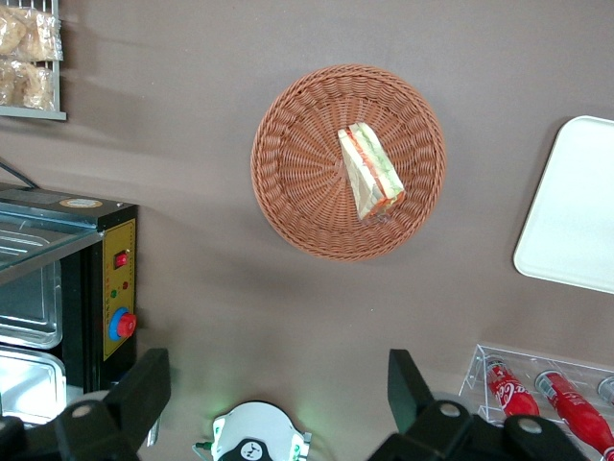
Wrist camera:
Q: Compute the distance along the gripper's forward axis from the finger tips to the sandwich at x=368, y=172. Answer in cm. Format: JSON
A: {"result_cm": 37.1}
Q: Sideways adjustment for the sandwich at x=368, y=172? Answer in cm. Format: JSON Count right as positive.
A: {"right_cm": 9.7}
